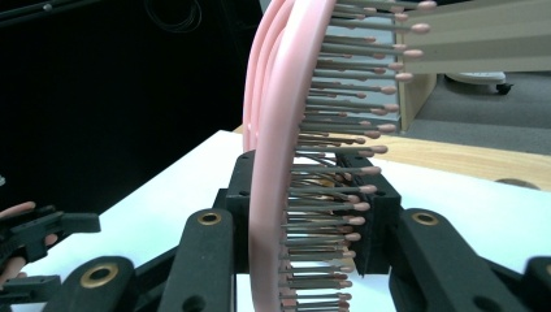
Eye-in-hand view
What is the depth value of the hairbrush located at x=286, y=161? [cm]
~6.4 centimetres

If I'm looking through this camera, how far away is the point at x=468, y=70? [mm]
~1219 millimetres

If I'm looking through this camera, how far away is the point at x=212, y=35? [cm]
~150.7 centimetres

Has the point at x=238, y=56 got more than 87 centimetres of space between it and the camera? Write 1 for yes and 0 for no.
1

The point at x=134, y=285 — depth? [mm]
~59 millimetres

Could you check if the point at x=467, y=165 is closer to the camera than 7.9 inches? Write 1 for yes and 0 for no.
0

